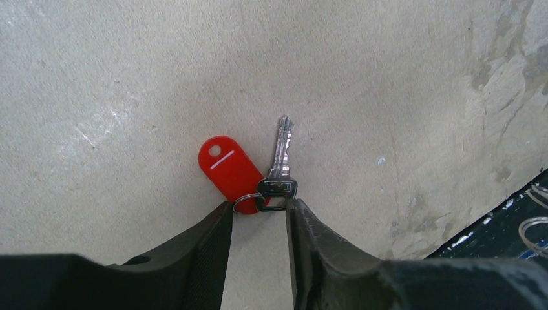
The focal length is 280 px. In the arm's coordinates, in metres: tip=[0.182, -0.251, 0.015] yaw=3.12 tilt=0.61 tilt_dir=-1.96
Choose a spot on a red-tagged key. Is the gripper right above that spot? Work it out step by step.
Red-tagged key: at (227, 166)
Spot straight below the gripper: (263, 202)
Gap right in the picture ≈ -0.018 m
Gap up in the picture ≈ 0.022 m
Picture right, in the arm's axes = (cos(yaw), sin(yaw)) = (cos(3.12), sin(3.12)) = (-1.000, 0.022)
Picture up, in the arm's axes = (-sin(yaw), cos(yaw)) = (-0.022, -1.000)
Move = gap right · picture right + gap up · picture up = -0.018 · (-1.000, 0.022) + 0.022 · (-0.022, -1.000) = (0.018, -0.022) m
Goal = tip + move = (0.182, -0.251) + (0.018, -0.022) = (0.200, -0.273) m
Distance to move = √(0.018² + (-0.022)²) = 0.028 m
Lined up (within 0.02 m)? 0.028 ≥ 0.02, so no
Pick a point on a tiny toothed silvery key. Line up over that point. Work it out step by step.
Tiny toothed silvery key: at (276, 185)
Spot straight below the gripper: (263, 202)
Gap right in the picture ≈ 0.007 m
Gap up in the picture ≈ 0.009 m
Picture right, in the arm's axes = (cos(yaw), sin(yaw)) = (cos(3.12), sin(3.12)) = (-1.000, 0.022)
Picture up, in the arm's axes = (-sin(yaw), cos(yaw)) = (-0.022, -1.000)
Move = gap right · picture right + gap up · picture up = 0.007 · (-1.000, 0.022) + 0.009 · (-0.022, -1.000) = (-0.007, -0.009) m
Goal = tip + move = (0.182, -0.251) + (-0.007, -0.009) = (0.175, -0.260) m
Distance to move = √((-0.007)² + (-0.009)²) = 0.011 m
Already lined up (within 0.02 m)? 0.011 < 0.02, so yes
